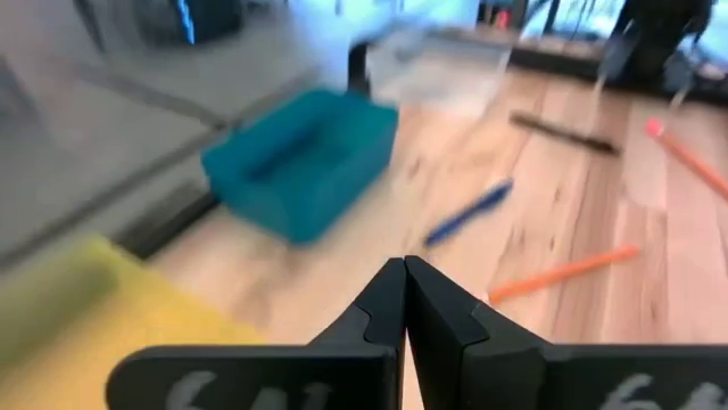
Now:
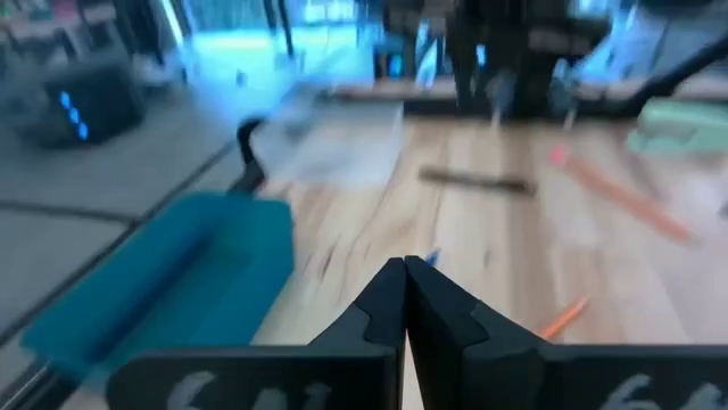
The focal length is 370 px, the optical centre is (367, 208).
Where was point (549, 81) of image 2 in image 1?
[670, 54]
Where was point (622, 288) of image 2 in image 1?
[679, 246]
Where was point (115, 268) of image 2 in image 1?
[256, 130]
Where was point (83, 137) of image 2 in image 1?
[191, 40]
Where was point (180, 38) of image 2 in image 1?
out of view
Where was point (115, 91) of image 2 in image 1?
[224, 0]
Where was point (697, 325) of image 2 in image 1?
out of view
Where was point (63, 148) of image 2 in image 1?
[170, 49]
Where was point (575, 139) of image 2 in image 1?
[679, 116]
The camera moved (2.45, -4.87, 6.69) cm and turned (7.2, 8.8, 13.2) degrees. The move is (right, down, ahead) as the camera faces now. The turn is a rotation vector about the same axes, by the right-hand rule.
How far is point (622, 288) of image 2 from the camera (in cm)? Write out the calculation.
Match in image 1: (679, 246)
Lens distortion: small
Without the rotation = (679, 246) rotated by (-7.2, -8.8, -13.2) degrees = (600, 227)
Disparity in y = 227 - 288 = -61 px
Pixels from centre = 227 - 208 = 19 px
Depth = (focal length × move down - pixels from centre × move ahead) / disparity = (370 × (-4.87) - 19 × 6.69) / (-61) = (-1801.9 - 127.11) / (-61) = -1929.01 / (-61) = 31.6 cm
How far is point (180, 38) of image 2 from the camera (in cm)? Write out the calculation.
Match in image 1: out of view, so can't triangulate
Depth by eye ≈ 431.0 cm
